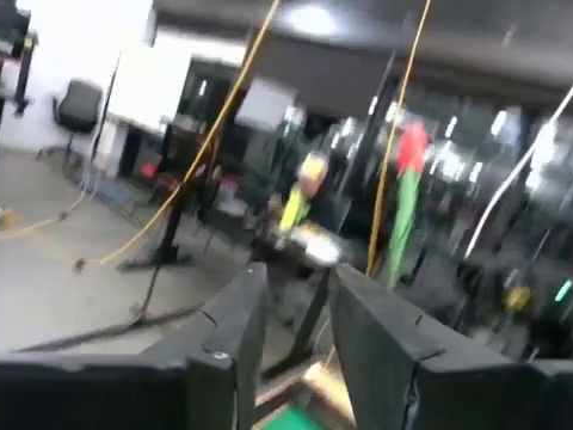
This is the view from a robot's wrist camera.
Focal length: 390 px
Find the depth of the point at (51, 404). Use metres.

0.03 m

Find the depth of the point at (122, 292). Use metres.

2.42 m

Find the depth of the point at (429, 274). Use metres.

3.40 m

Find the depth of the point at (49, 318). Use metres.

1.91 m

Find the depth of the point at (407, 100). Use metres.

3.42 m

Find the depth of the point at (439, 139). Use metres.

3.32 m

